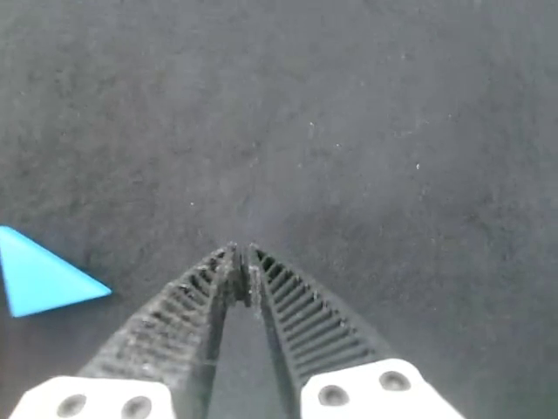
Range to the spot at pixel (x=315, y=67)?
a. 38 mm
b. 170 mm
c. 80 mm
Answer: b
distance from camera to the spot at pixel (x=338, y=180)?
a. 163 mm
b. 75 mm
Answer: a
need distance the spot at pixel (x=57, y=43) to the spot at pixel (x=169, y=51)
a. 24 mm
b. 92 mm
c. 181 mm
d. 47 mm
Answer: d
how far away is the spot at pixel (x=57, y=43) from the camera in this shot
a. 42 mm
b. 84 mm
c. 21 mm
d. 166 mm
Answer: d
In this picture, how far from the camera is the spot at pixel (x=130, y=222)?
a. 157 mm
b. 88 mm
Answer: a
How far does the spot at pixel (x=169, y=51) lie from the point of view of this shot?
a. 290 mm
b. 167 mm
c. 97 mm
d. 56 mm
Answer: b
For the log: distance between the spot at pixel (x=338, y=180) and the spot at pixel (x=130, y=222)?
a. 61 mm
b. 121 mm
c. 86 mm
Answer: c
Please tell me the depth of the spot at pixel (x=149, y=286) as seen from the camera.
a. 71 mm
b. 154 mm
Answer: b
